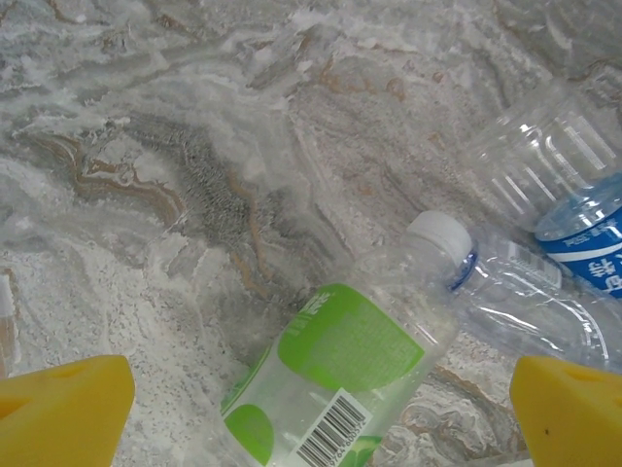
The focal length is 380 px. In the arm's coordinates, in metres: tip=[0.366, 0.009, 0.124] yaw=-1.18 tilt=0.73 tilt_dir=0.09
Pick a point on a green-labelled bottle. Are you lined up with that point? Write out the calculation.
Green-labelled bottle: pixel (350, 370)
Going straight down, the gripper lands at: (281, 359)
Error right in the picture ≈ 0.025 m
Error up in the picture ≈ -0.004 m
Picture right, in the arm's axes = (cos(yaw), sin(yaw)) = (cos(-1.18), sin(-1.18)) = (0.381, -0.925)
Picture up, in the arm's axes = (-sin(yaw), cos(yaw)) = (0.925, 0.381)
Move = error right × picture right + error up × picture up = 0.025 × (0.381, -0.925) + (-0.004) × (0.925, 0.381) = (0.006, -0.025) m
New position = tip + move = (0.366, 0.009) + (0.006, -0.025) = (0.372, -0.016) m
Distance to move = √(0.006² + (-0.025)²) = 0.026 m
Lined up (within 0.02 m)? 0.026 ≥ 0.02, so no
